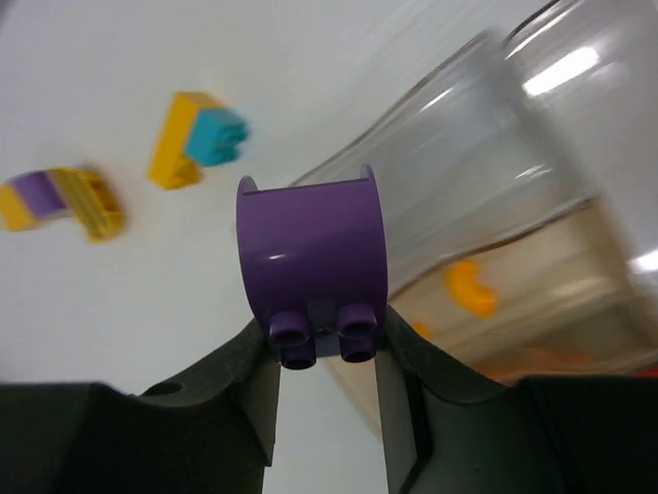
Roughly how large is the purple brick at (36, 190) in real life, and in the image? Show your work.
Physical size ≈ 3.2 cm
Endpoints: (27, 174), (51, 215)
Size in pixels = √((51 − 27)² + (215 − 174)²) = 48 px
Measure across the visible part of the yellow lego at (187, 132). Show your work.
Physical size ≈ 6.7 cm
Endpoints: (169, 189), (200, 92)
Size in pixels = √((200 − 169)² + (189 − 92)²) = 102 px
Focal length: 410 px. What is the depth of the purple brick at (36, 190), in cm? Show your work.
Depth = focal length × physical size / size in pixels = 410 × 3.2 / 48 = 27.3 cm
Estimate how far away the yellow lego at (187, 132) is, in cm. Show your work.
Depth = focal length × physical size / size in pixels = 410 × 6.7 / 102 = 26.9 cm
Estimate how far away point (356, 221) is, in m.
0.098
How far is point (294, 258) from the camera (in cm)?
9.7
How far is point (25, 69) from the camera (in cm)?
31.5
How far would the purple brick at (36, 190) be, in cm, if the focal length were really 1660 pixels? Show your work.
Depth = focal length × physical size / size in pixels = 1660 × 3.2 / 48 = 110.7 cm
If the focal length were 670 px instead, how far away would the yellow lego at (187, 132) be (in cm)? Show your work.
Depth = focal length × physical size / size in pixels = 670 × 6.7 / 102 = 44.0 cm
